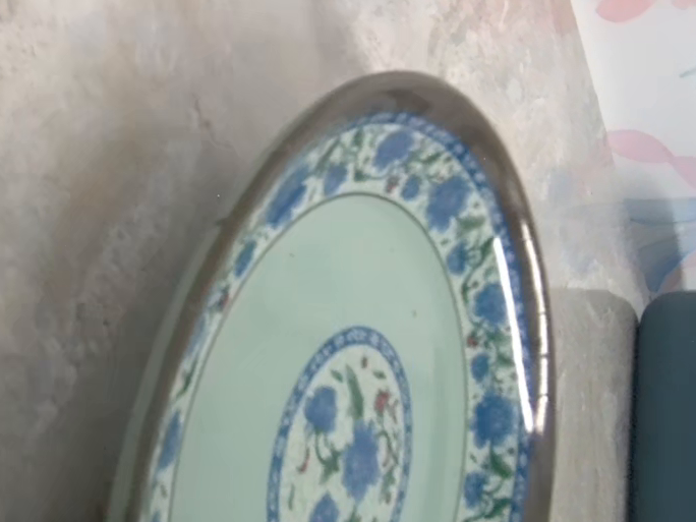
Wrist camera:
camera-to-pixel (507, 116) distance = 13 inches
pixel (200, 425) depth estimate = 4 inches
pixel (263, 50) camera range = 6 inches
pixel (404, 368) observed depth = 7 inches
pixel (686, 489) distance from viewpoint = 19 inches
pixel (70, 431) distance from lens = 4 inches
pixel (252, 366) z distance from camera = 5 inches
